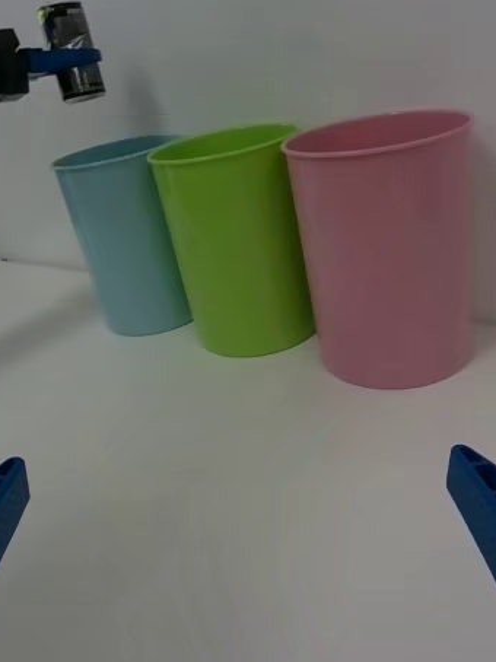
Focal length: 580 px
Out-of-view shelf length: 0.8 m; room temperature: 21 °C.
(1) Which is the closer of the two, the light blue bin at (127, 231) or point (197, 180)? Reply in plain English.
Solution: Closer: point (197, 180)
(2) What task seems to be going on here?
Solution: Sorting trash into bins
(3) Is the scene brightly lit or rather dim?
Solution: Rather dim
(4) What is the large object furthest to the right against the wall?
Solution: A pink bin
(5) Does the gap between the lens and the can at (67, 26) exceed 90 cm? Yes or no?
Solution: No.
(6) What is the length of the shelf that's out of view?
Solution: 0.8 m
